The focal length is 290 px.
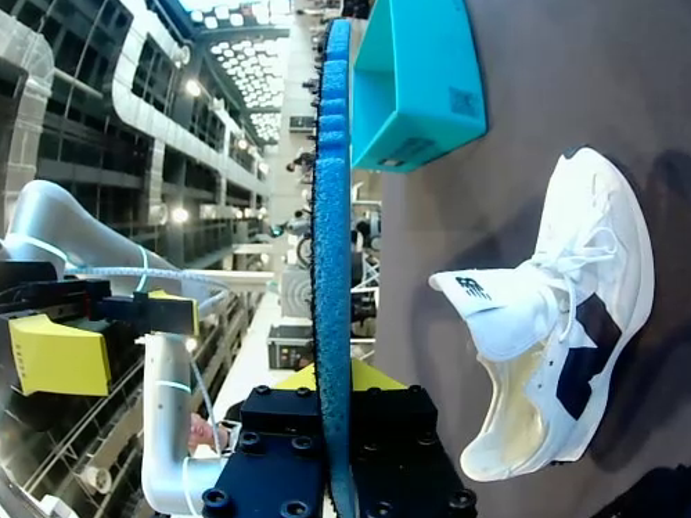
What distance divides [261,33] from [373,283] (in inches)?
248.27

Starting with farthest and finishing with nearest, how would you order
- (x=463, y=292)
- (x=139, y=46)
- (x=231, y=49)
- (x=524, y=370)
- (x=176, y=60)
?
(x=231, y=49) → (x=176, y=60) → (x=139, y=46) → (x=524, y=370) → (x=463, y=292)

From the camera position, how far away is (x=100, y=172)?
3.458m

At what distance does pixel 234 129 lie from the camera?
6.750m

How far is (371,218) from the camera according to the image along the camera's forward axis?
3.525 metres

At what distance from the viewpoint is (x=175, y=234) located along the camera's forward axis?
235.18 inches

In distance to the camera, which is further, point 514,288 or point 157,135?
point 157,135

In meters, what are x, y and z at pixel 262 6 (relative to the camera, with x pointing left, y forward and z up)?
(1.793, 4.383, 5.507)

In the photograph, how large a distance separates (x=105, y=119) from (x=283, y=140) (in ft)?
13.498

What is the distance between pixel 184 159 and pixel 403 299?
695.0 centimetres

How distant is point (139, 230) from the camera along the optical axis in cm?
486.6

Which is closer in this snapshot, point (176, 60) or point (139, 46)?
point (139, 46)

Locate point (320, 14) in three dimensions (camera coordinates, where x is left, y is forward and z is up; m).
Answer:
(0.525, 4.743, 5.374)

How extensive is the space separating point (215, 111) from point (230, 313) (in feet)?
17.306

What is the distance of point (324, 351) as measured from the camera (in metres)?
0.068

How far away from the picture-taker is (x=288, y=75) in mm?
5720

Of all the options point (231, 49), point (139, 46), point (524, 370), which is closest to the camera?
point (524, 370)

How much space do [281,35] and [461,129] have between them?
7066 mm

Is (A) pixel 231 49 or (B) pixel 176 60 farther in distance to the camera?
(A) pixel 231 49

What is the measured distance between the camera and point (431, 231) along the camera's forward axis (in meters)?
0.573

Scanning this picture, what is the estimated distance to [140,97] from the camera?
391.0 centimetres

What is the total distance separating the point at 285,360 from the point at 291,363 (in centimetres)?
10.8

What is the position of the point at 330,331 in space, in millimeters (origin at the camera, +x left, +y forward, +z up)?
(4, 67, -17)
